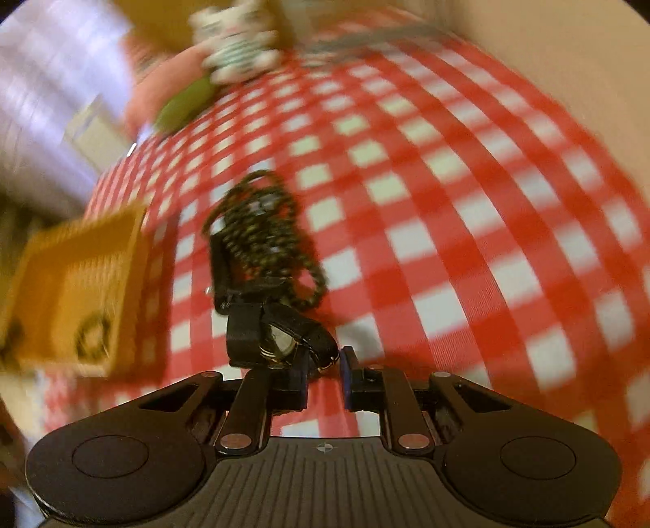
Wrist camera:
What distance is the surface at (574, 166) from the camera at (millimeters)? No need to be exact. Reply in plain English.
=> The camera's distance to the surface at (574, 166) comes out to 169 mm.
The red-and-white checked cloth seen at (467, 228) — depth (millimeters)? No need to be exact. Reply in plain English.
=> Relative to the camera, the red-and-white checked cloth seen at (467, 228) sits at a depth of 190 mm.
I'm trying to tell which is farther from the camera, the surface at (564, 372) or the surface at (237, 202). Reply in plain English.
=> Of the surface at (564, 372) and the surface at (237, 202), the one farther from the camera is the surface at (237, 202).
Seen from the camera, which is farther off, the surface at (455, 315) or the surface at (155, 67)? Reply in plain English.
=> Out of the surface at (455, 315) and the surface at (155, 67), the one further from the camera is the surface at (155, 67).
